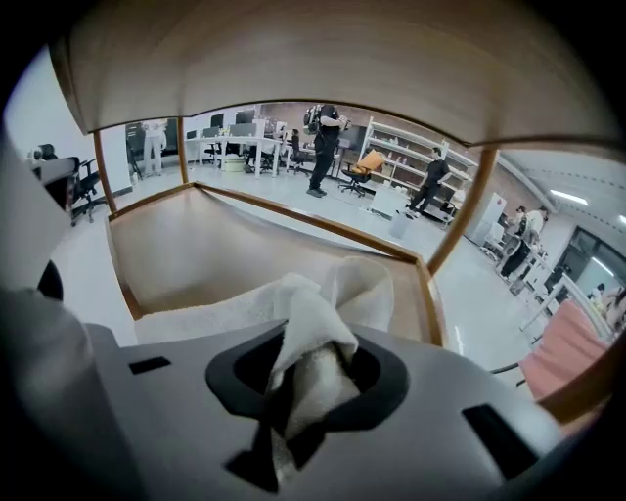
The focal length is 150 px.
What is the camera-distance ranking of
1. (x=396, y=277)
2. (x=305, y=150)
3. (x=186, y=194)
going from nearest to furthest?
(x=396, y=277)
(x=186, y=194)
(x=305, y=150)

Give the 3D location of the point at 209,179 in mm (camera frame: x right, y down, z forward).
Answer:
(-1833, -1226, 2170)

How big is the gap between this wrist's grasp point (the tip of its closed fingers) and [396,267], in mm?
196

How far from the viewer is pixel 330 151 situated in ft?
6.01

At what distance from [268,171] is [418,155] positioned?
3.81 m

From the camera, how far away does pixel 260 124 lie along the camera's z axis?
2058mm

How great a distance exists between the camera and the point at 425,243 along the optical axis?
1721 mm

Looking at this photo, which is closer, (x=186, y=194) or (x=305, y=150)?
(x=186, y=194)

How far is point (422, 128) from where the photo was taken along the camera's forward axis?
9.294 ft

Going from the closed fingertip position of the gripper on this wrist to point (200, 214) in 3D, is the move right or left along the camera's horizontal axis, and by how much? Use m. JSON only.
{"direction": "left", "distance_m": 0.244}

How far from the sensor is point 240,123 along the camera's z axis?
2.14 meters

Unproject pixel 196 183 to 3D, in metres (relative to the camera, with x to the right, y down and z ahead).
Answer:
(-0.370, -0.206, 0.374)

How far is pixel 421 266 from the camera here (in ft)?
0.71

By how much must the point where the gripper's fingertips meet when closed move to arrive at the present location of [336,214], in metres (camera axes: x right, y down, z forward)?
(0.295, -0.457, 1.625)

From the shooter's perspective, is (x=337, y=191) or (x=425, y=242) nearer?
(x=425, y=242)

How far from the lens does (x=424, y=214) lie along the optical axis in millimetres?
3436

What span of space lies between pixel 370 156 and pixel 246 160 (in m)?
2.67

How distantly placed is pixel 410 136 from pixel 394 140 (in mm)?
426

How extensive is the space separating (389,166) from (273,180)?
2974 millimetres

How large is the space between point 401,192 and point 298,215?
7.266 feet

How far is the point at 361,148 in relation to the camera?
3486 millimetres

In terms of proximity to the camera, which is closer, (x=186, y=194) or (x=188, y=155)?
(x=186, y=194)

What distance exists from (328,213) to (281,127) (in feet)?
9.45

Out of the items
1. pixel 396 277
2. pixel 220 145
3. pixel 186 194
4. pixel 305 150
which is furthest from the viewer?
pixel 305 150

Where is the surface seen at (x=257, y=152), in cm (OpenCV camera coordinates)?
(-99.2, -173.3, 228.9)

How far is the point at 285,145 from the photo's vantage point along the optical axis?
320.8 centimetres
